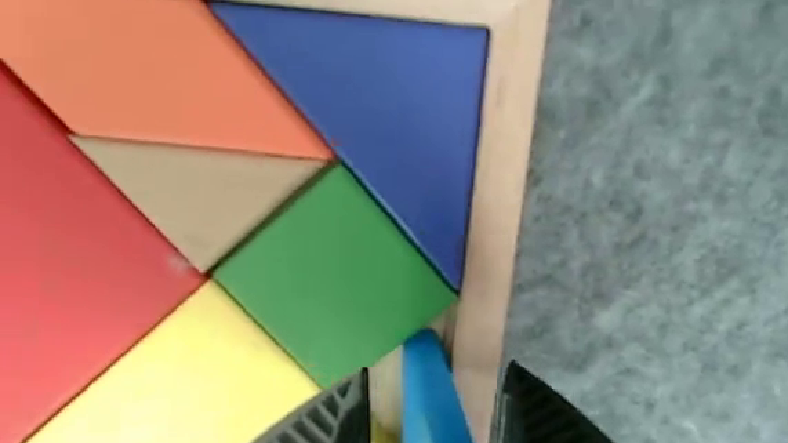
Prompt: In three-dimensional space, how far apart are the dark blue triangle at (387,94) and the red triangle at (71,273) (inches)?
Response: 2.8 in.

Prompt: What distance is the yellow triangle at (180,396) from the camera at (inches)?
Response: 5.4 in.

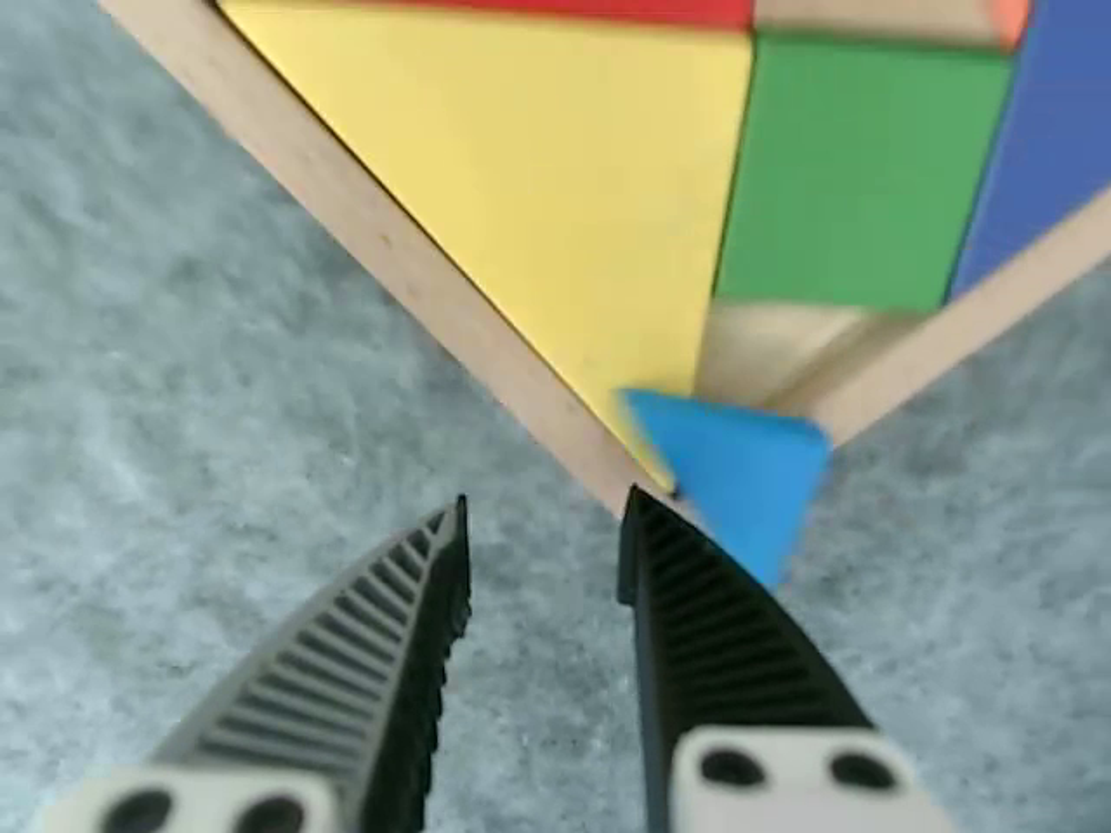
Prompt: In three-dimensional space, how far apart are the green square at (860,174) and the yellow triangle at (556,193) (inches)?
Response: 1.5 in.

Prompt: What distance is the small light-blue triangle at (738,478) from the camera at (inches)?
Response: 4.6 in.

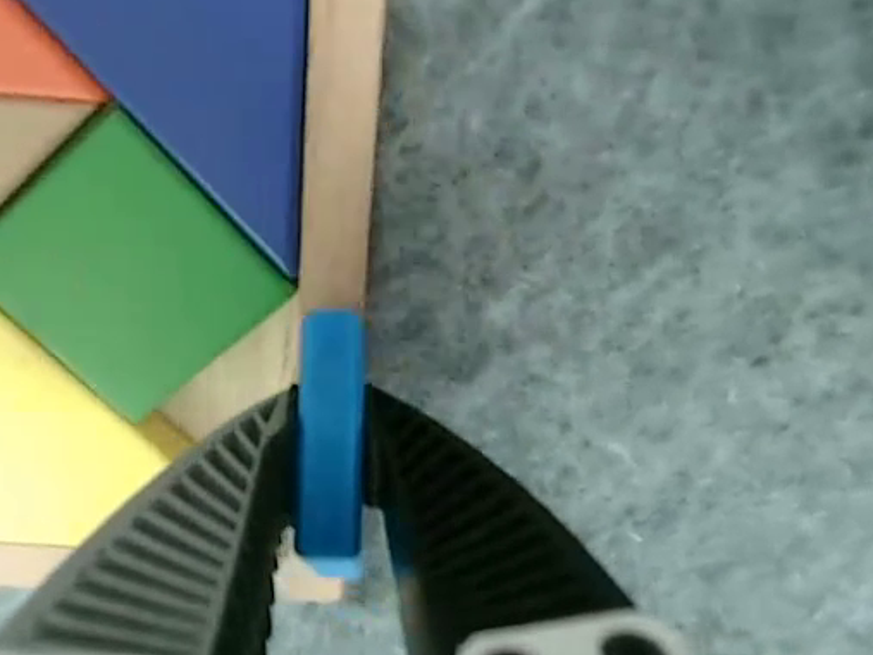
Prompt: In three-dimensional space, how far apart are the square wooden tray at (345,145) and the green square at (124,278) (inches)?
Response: 1.5 in.

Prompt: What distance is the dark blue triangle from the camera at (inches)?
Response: 3.9 in.

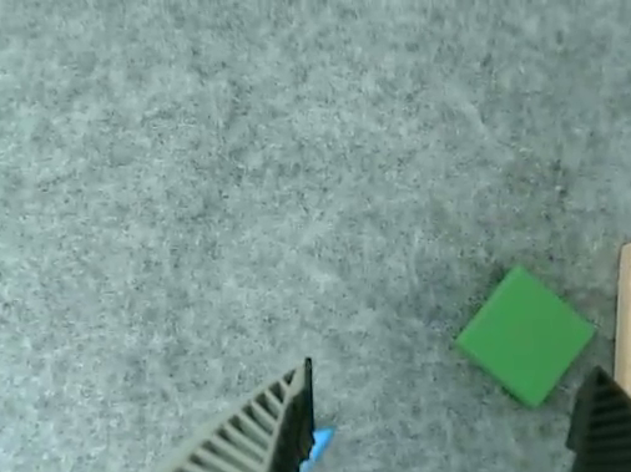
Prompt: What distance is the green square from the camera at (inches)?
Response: 7.0 in.

